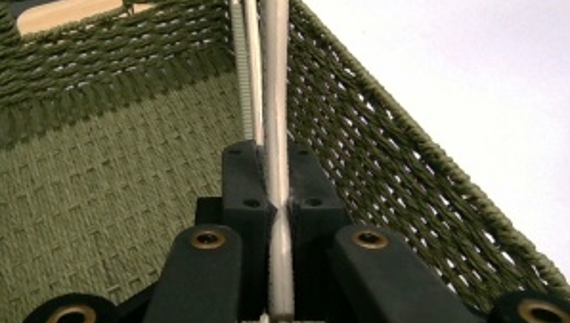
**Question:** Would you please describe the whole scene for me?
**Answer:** A dark gripper reaches into view from the bottom, with its jaws around a slim, pale, rod-like object. Behind it is a green woven basket with openwork sides, and a plain whitish area is visible at the right.

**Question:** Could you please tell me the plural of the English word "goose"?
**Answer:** It's "geese".

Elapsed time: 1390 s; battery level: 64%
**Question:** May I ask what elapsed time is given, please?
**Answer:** The elapsed time given is 1390 s.

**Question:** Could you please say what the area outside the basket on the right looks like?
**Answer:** A plain, whitish surface.

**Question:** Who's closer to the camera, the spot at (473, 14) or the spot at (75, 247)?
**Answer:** The spot at (75, 247) is nearer.

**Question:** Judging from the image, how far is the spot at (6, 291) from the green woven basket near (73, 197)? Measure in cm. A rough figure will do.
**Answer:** ~8cm

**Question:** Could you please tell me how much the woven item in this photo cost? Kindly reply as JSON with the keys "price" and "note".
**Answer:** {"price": null, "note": "The photo can't show what it cost, so I'm unable to tell."}

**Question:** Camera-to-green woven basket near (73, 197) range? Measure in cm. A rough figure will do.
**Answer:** Looks like 29cm.

